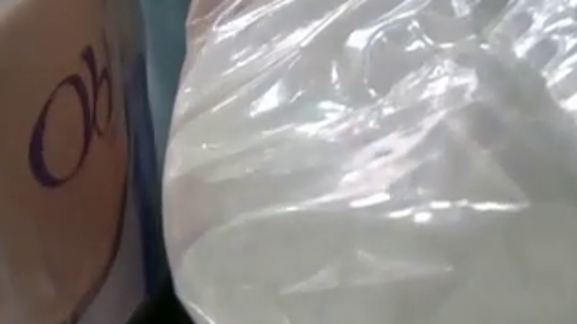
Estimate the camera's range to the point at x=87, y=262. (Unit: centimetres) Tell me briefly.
The point at x=87, y=262 appears at a camera distance of 13.9 centimetres.
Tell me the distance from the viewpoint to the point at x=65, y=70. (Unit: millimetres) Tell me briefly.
The z-distance from the camera to the point at x=65, y=70 is 112 millimetres.
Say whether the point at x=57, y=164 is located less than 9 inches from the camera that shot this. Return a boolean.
true
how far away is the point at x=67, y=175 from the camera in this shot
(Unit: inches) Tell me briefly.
The camera sees the point at x=67, y=175 at a depth of 4.8 inches.
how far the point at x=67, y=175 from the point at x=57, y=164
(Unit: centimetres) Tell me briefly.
The real-world distance between the point at x=67, y=175 and the point at x=57, y=164 is approximately 0.4 centimetres.
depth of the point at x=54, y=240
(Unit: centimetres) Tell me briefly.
Relative to the camera, the point at x=54, y=240 sits at a depth of 12.7 centimetres.
